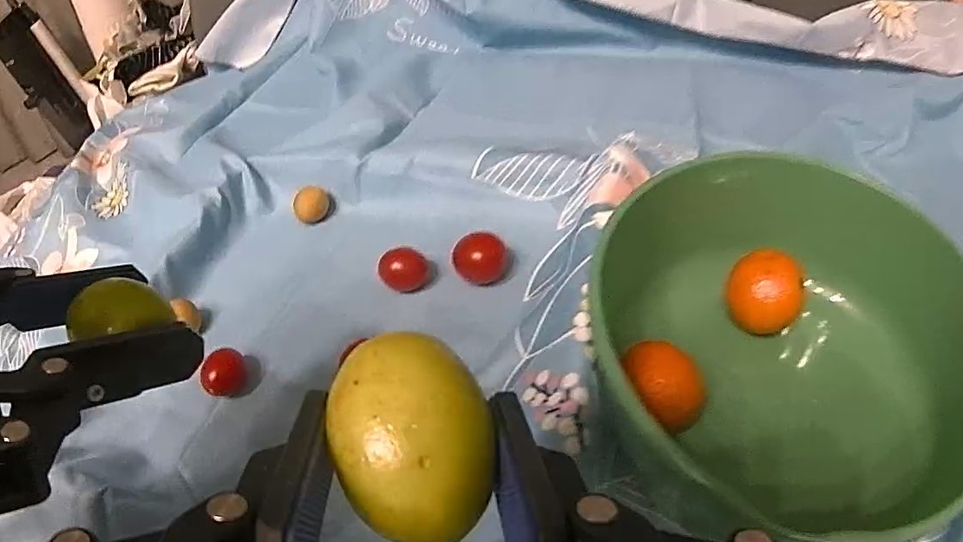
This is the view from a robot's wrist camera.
1. Is the strip of image to the left of the small orange at 662,373 narrower than the strip to its right?
No.
2. Assuming they are the same real size, which would fill less of this camera's frame, the red tomato at 479,256 or the yellow-green fruit at 411,440?
The red tomato.
3. From the viewpoint of someone looking back toward the camera, is the red tomato at 479,256 right of the small orange at 662,373?
Yes.
4. If the image were rotated by two quarter turns, would the green bowl at 840,432 sit on the right or left?
Left.
5. For an observer way out past the yellow-green fruit at 411,440 and the small orange at 662,373, facing the camera, which would be the foreground object, the yellow-green fruit at 411,440 or the small orange at 662,373?
The small orange.
